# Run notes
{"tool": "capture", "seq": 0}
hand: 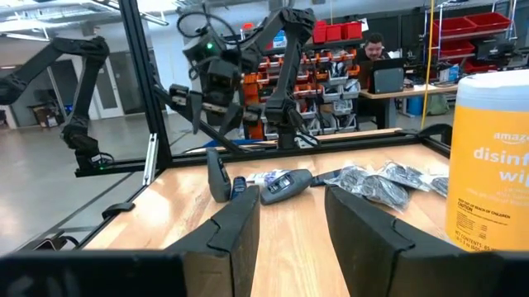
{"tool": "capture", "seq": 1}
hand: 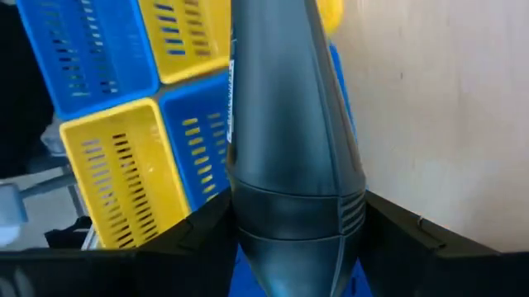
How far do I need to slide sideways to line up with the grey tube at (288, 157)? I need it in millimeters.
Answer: Left: 4 mm.
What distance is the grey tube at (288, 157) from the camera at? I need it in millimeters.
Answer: 72 mm.
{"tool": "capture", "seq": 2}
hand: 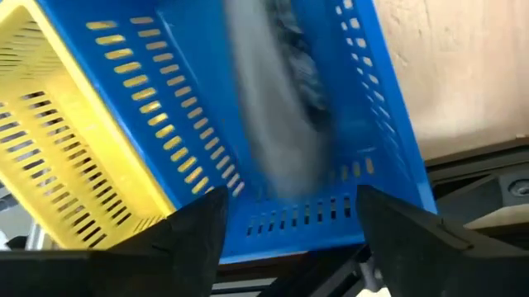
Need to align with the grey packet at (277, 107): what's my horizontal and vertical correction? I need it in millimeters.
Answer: Left: 5 mm, up: 28 mm.
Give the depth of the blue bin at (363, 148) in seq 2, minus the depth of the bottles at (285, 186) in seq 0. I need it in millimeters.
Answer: -366 mm.
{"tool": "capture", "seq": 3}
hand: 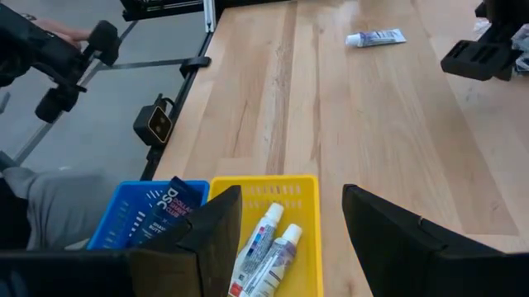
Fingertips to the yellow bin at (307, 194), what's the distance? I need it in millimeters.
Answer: 178 mm.
